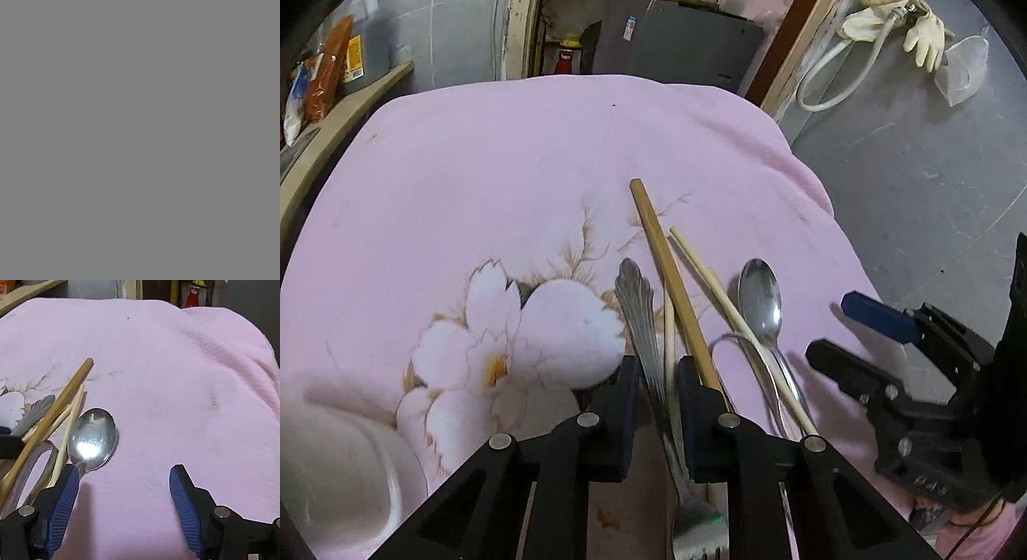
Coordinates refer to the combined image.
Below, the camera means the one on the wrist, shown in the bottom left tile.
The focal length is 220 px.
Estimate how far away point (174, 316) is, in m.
0.286
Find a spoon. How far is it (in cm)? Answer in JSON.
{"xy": [93, 438], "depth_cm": 15.2}
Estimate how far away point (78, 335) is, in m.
0.278
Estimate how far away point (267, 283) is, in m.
0.677
